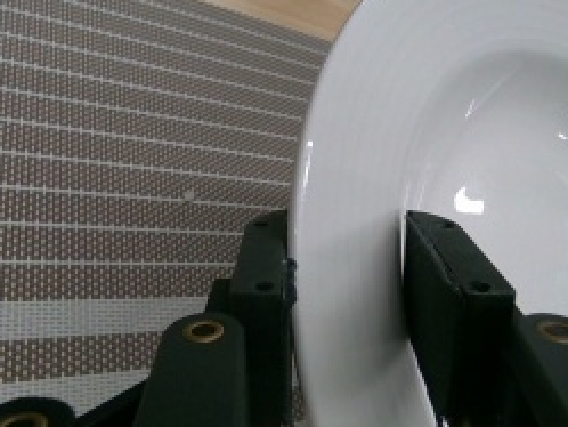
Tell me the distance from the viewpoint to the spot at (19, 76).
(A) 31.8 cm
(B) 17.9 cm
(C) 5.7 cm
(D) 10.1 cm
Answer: B
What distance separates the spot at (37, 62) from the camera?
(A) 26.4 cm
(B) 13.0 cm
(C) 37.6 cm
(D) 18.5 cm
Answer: D
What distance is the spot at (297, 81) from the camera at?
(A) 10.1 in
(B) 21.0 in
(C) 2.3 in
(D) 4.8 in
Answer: A
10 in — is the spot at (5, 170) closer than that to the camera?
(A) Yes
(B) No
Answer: A
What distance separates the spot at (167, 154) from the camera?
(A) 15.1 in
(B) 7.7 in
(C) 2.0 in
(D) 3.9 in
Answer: B
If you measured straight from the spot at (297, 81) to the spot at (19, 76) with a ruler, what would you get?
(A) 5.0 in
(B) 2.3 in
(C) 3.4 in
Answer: A
